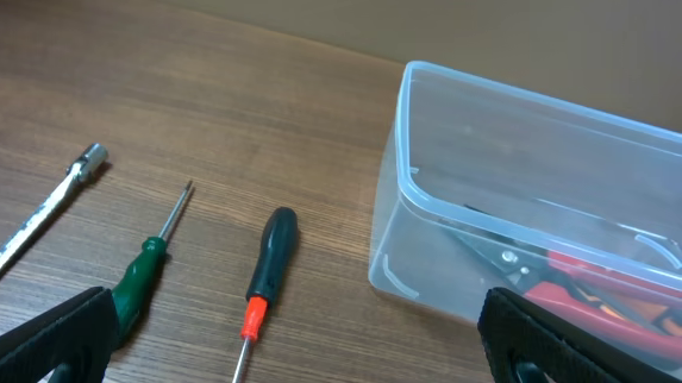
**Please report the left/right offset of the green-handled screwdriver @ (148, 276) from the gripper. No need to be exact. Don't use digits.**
left by nine centimetres

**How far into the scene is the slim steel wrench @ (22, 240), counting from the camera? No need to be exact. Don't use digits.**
twenty-four centimetres

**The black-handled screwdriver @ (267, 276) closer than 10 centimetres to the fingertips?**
nope

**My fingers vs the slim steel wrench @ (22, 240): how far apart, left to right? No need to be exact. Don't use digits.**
left by seventeen centimetres

